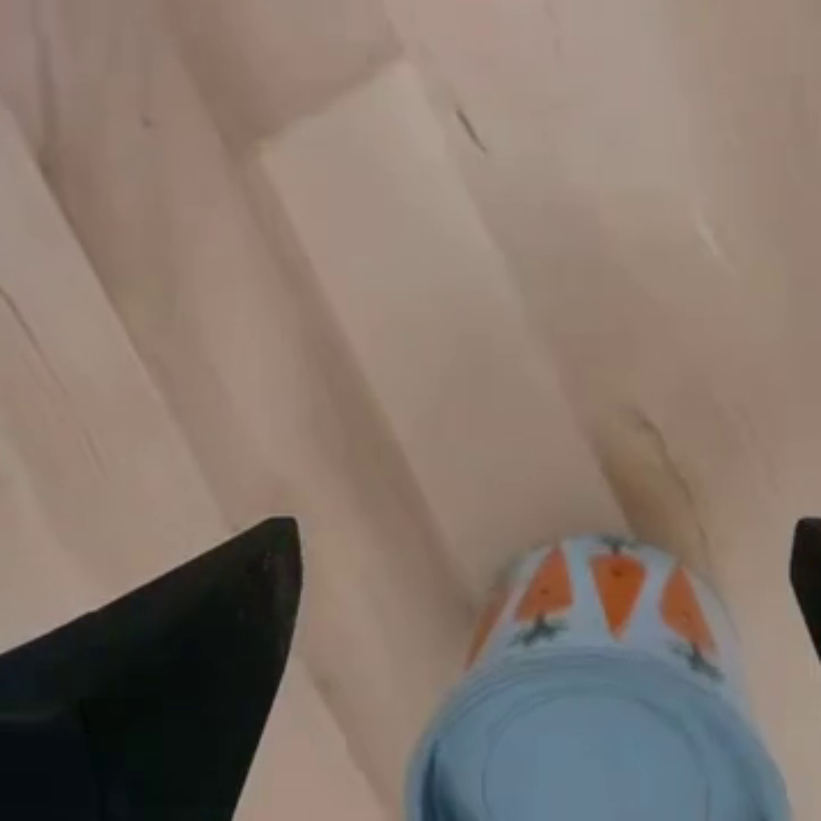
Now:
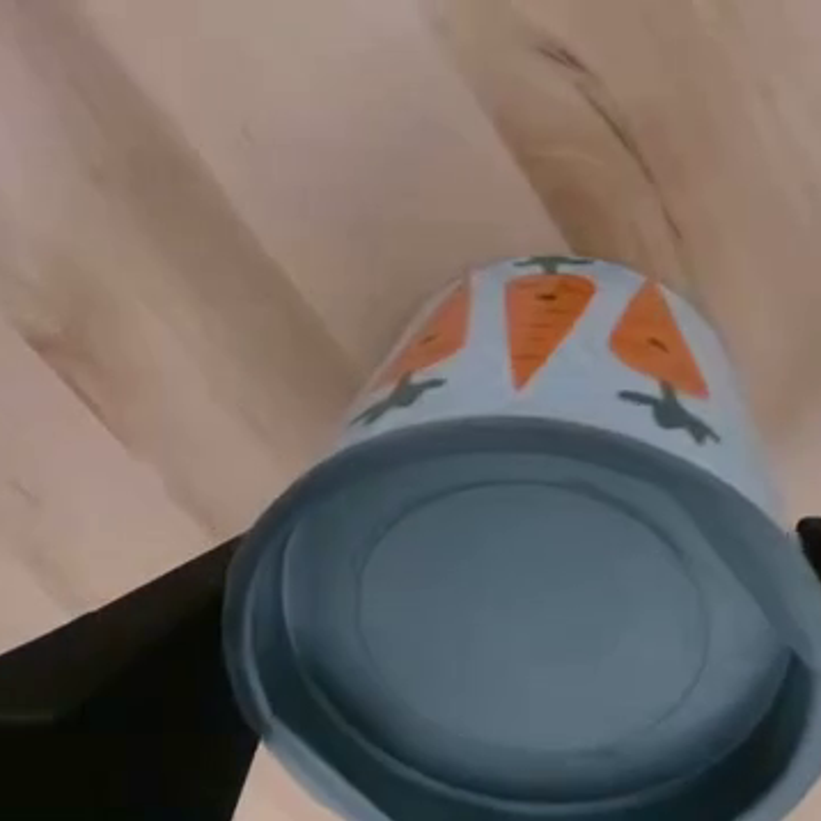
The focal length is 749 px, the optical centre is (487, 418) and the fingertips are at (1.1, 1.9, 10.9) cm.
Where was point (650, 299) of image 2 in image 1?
[679, 581]
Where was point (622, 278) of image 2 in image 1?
[662, 562]
